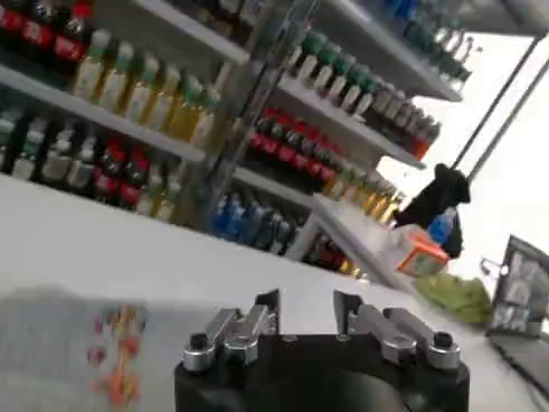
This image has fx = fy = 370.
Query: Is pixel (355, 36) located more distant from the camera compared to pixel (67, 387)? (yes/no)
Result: yes
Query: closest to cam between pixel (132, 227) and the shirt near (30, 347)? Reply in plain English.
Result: Of pixel (132, 227) and the shirt near (30, 347), the camera is closer to the shirt near (30, 347).
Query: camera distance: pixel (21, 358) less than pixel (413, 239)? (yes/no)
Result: yes
